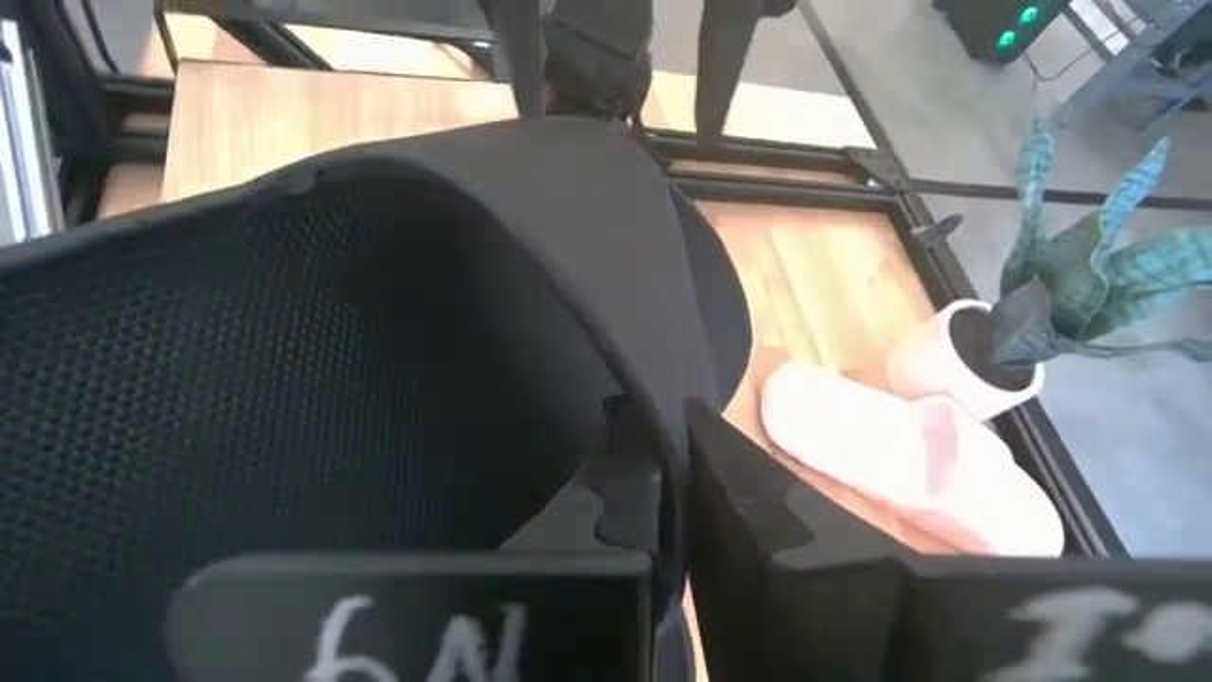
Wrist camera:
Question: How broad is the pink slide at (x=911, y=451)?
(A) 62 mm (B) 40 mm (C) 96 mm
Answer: (C) 96 mm

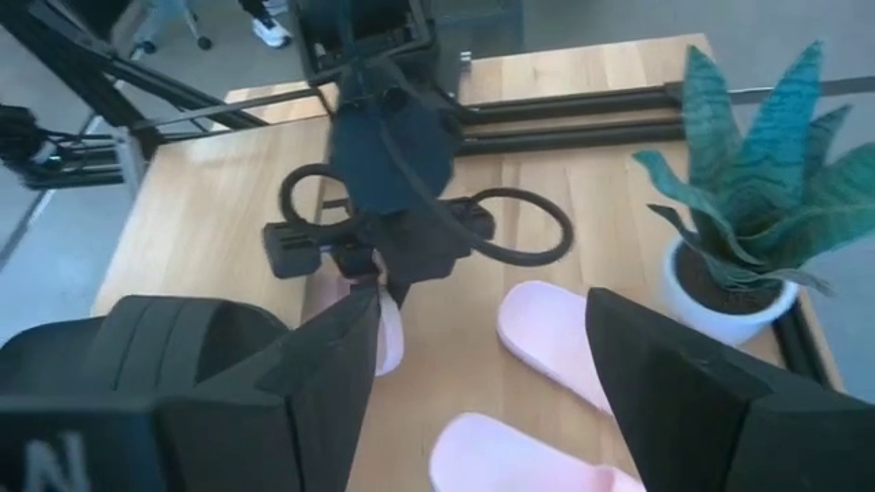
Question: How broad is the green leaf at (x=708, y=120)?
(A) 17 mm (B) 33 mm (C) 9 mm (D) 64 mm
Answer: (B) 33 mm

